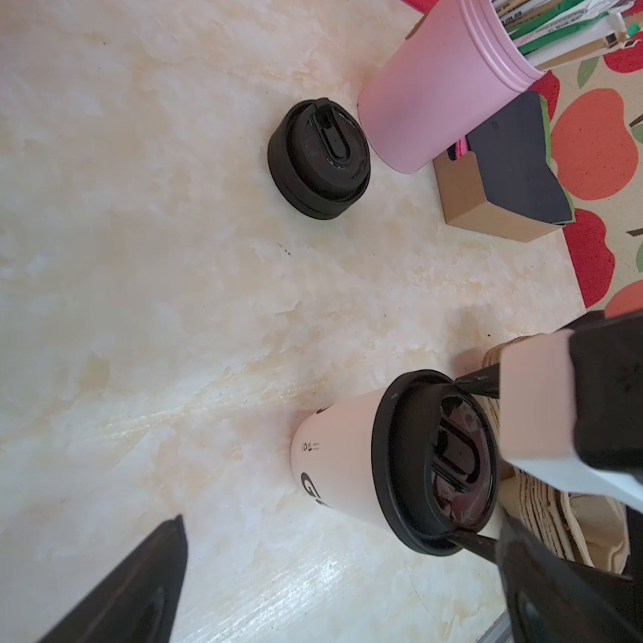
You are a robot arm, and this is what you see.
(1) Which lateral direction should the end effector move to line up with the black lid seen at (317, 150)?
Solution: left
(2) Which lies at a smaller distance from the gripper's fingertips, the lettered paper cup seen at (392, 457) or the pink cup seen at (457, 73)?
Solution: the lettered paper cup
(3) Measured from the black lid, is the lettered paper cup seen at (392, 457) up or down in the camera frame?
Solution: down
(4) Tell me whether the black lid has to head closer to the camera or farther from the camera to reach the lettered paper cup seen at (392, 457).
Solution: closer
